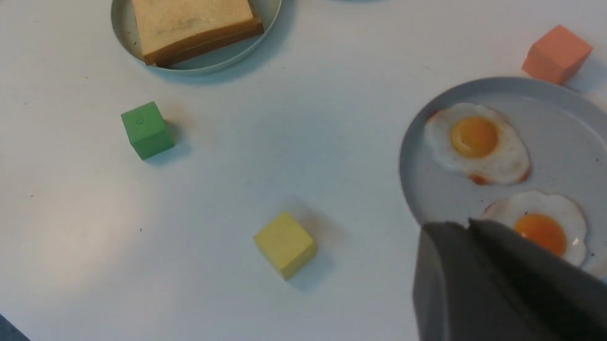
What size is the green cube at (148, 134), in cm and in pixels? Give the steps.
Actual size ≈ 4.7 cm
Edges: (137, 108), (157, 153)
Apparent size = √((157 - 137)² + (153 - 108)²) = 49 px
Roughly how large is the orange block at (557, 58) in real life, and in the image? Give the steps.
Actual size ≈ 4.2 cm
Edges: (535, 42), (576, 71)
Apparent size = √((576 - 535)² + (71 - 42)²) = 50 px
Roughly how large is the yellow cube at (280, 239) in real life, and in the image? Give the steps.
Actual size ≈ 4.3 cm
Edges: (267, 225), (303, 265)
Apparent size = √((303 - 267)² + (265 - 225)²) = 54 px
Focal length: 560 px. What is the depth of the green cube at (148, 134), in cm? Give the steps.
Distance = focal length · actual size / apparent size = 560 · 4.7 / 49 = 53.7 cm
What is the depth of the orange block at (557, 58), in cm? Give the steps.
Distance = focal length · actual size / apparent size = 560 · 4.2 / 50 = 47.0 cm
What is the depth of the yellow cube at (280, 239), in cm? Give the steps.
Distance = focal length · actual size / apparent size = 560 · 4.3 / 54 = 44.6 cm
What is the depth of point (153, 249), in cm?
48.9
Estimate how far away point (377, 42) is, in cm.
55.7
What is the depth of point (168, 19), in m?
0.56
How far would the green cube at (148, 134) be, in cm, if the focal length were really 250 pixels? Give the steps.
Distance = focal length · actual size / apparent size = 250 · 4.7 / 49 = 24.0 cm
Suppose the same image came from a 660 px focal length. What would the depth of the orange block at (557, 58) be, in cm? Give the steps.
Distance = focal length · actual size / apparent size = 660 · 4.2 / 50 = 55.4 cm
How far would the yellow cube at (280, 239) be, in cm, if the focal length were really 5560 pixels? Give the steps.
Distance = focal length · actual size / apparent size = 5560 · 4.3 / 54 = 442.7 cm
